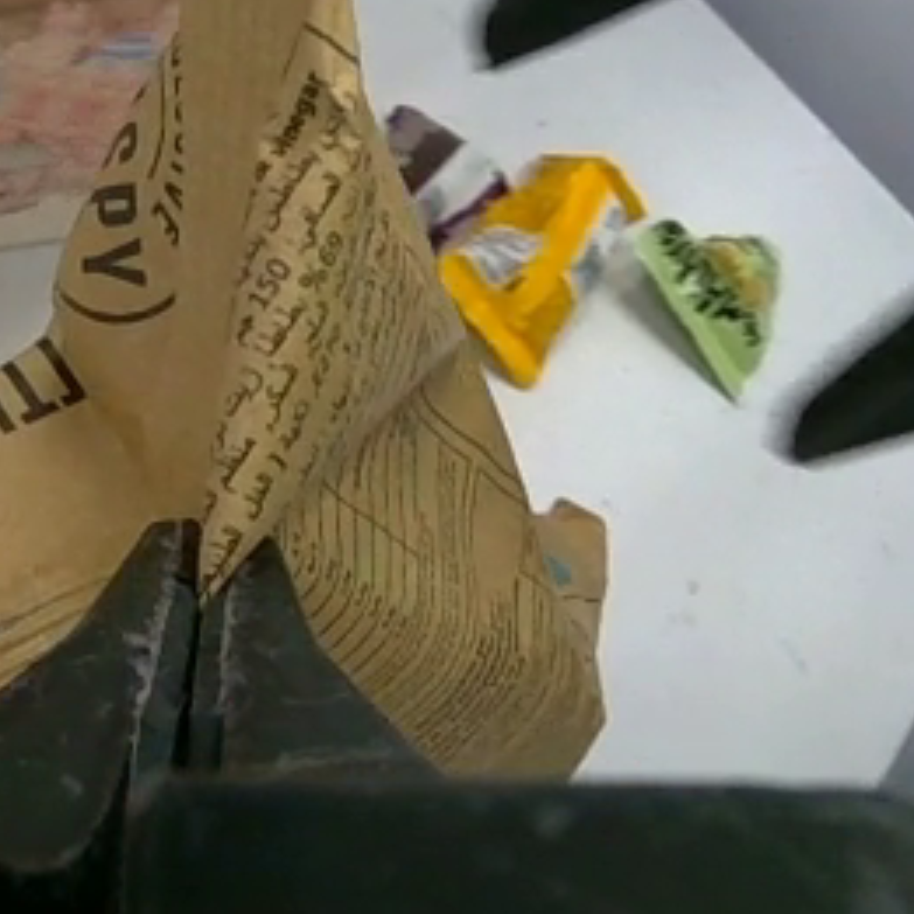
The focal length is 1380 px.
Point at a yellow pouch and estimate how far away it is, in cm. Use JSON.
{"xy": [520, 274], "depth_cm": 55.9}
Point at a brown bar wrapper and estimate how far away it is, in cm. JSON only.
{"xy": [257, 369], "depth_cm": 13.4}
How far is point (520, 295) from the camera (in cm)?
55.8
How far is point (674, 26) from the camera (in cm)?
75.0
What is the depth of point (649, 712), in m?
0.512
